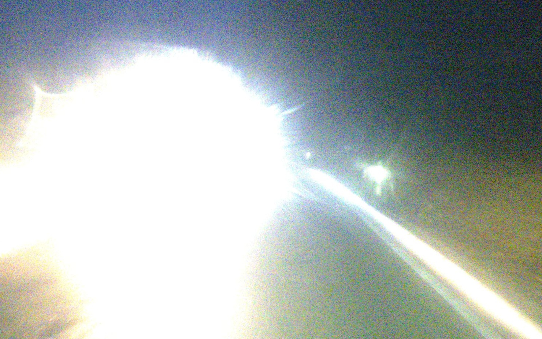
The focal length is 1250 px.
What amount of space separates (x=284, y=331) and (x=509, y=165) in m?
17.0

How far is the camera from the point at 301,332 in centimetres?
996

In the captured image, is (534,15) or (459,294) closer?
(459,294)

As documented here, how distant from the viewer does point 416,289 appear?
1336cm

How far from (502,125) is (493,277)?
24.6 meters

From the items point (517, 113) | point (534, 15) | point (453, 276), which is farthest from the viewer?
point (517, 113)

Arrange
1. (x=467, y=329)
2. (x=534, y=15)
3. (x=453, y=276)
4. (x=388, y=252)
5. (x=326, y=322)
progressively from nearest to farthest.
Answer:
(x=467, y=329)
(x=326, y=322)
(x=453, y=276)
(x=388, y=252)
(x=534, y=15)

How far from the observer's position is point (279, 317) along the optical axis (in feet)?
36.1

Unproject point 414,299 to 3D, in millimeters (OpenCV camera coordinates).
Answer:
(1382, 1248, 12086)

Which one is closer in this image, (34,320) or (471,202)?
(34,320)

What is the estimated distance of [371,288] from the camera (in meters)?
13.1

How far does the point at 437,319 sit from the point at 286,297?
199 centimetres

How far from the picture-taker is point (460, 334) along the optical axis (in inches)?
393

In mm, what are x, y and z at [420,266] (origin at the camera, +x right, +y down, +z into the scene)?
(1856, 1195, 15550)

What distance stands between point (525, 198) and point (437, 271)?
6.38 m

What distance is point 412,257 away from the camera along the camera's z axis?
54.0ft

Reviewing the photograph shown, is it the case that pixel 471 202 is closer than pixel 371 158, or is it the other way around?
pixel 471 202

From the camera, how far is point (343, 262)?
15.9 metres

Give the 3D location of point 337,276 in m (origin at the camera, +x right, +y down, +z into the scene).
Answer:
(0.75, 1.20, 14.16)

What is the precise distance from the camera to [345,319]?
10898 millimetres

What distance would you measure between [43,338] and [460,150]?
2714cm

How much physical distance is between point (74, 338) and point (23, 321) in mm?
835

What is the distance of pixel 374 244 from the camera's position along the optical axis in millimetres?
18498
